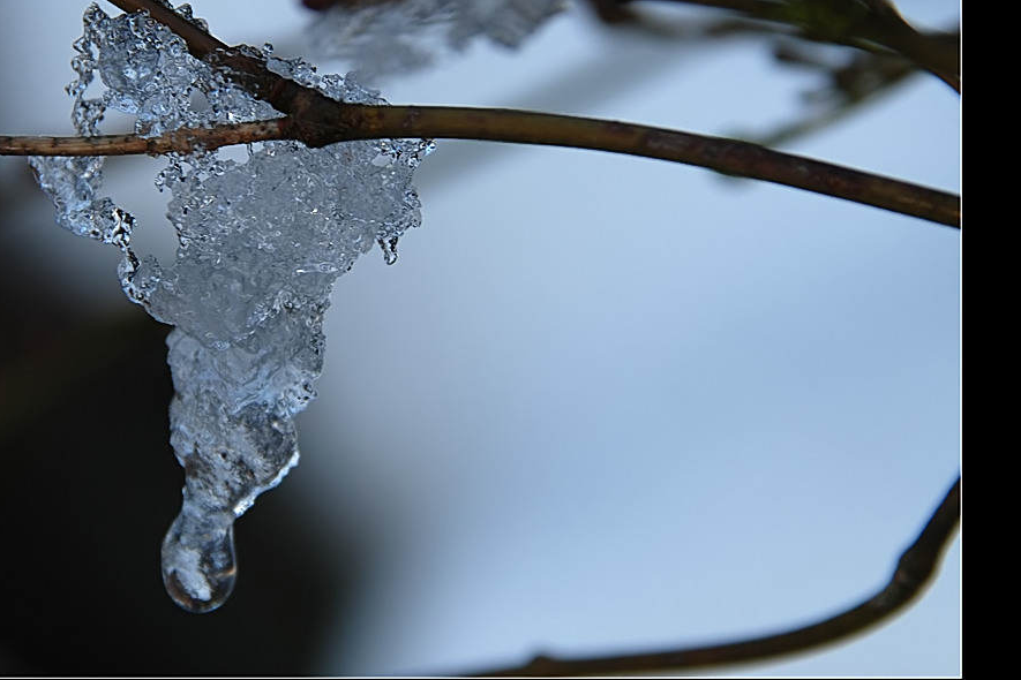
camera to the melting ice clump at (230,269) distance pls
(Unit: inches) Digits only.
4.0
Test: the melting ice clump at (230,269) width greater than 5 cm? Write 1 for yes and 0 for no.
0
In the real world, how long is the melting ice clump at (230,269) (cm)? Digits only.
4.1
